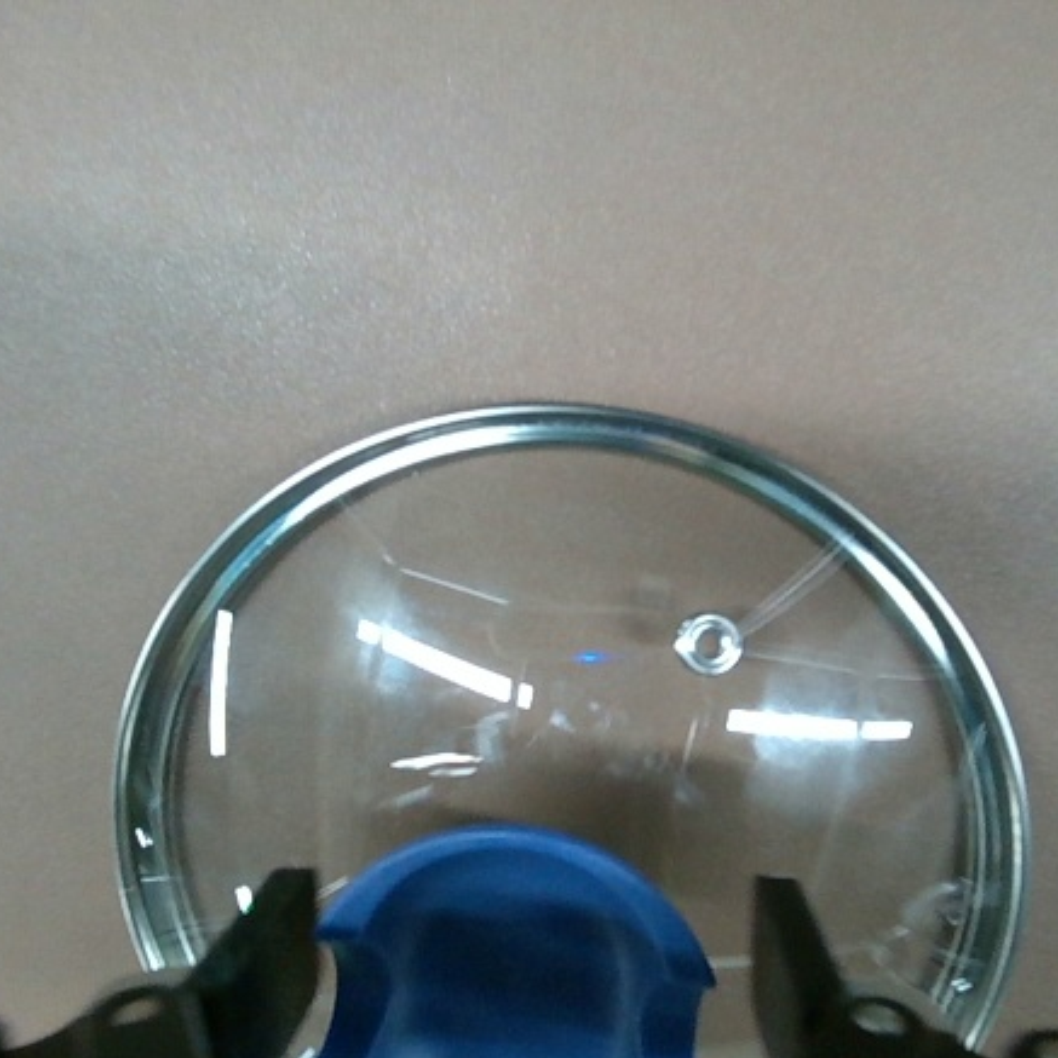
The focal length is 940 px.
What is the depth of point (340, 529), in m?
0.175
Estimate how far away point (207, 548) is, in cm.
17.8
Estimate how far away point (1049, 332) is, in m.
0.158
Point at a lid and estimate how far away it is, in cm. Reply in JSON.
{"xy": [604, 628], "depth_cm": 17.5}
